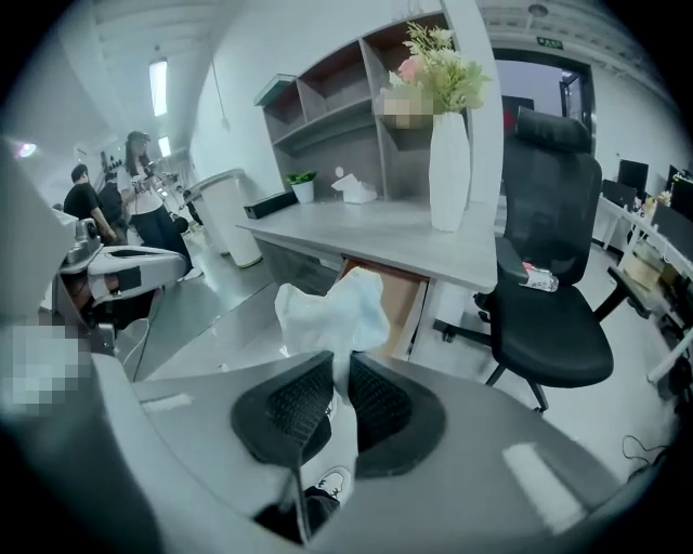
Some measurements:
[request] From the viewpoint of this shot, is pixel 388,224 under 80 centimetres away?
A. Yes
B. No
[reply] A
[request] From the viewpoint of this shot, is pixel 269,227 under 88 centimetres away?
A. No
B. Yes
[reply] B
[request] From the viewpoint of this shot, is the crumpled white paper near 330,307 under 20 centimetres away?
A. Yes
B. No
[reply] A
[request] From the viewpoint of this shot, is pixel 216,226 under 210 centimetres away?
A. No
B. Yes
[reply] B
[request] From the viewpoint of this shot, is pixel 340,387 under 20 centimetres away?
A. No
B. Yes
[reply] B
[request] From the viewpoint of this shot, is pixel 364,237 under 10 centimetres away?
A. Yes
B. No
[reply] B
